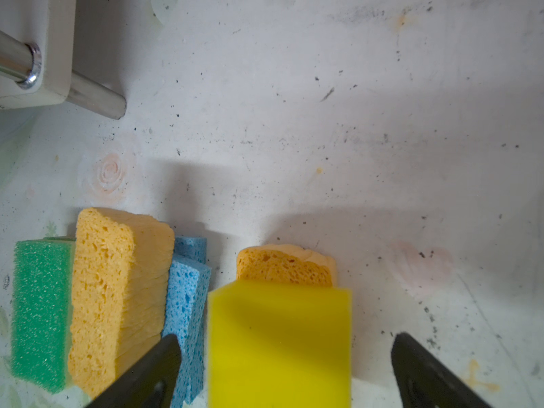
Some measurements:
**Would a 3 inches forward shift leave the gripper's fingertips short of the green sponge seen at (42,257)? Answer in JSON.**
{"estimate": true}

**in the photo, which way should the gripper shift sideways to get in line with the yellow sponge seen at (123,242)? Answer in JSON.**
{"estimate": "left"}

**If the smooth bright-yellow sponge seen at (280,327) stays put, which way does the blue sponge seen at (189,275) go to reach it, right or left? Answer in JSON.**
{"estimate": "right"}

**Does the gripper overshoot the yellow sponge seen at (123,242) with its fingertips when it advances 1 inch in its pointing direction? Answer in JSON.**
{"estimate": false}

**In comparison with the smooth bright-yellow sponge seen at (280,327), is the green sponge seen at (42,257) positioned left or right in the photo? Answer in JSON.**
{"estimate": "left"}

**depth relative to the camera, the smooth bright-yellow sponge seen at (280,327) vs the green sponge seen at (42,257): farther or closer? Answer in JSON.**
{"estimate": "closer"}

